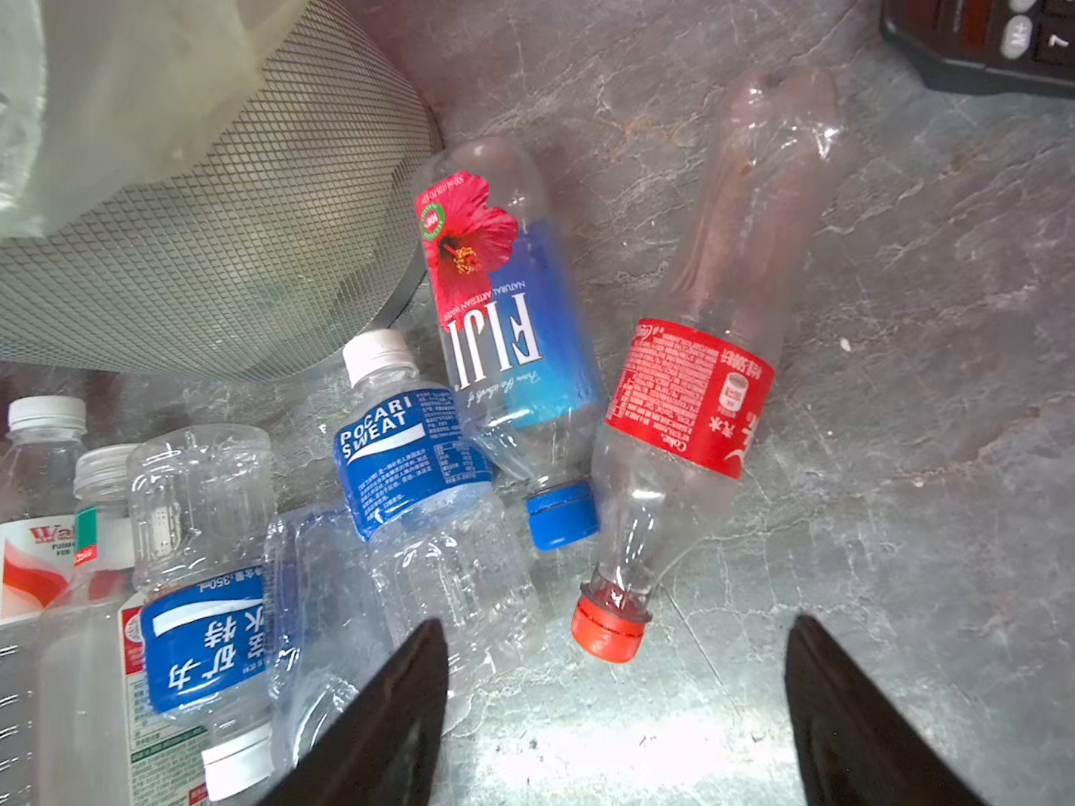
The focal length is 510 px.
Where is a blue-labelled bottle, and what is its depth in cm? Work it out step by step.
Position in the image: (511, 326)
Endpoints: (461, 146), (569, 543)
Span in the image = √((569 - 461)² + (543 - 146)²) = 411 px
Actual span ≈ 17.7 cm
Distance from the camera = focal length × actual span / span in the image = 510 × 17.7 / 411 = 22.0 cm
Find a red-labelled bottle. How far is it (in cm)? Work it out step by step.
Position in the image: (677, 433)
Endpoints: (633, 339), (771, 383)
Span in the image = √((771 - 633)² + (383 - 339)²) = 145 px
Actual span ≈ 5.8 cm
Distance from the camera = focal length × actual span / span in the image = 510 × 5.8 / 145 = 20.4 cm
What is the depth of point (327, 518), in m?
0.243
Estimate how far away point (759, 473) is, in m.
0.242
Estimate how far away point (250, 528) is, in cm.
26.1
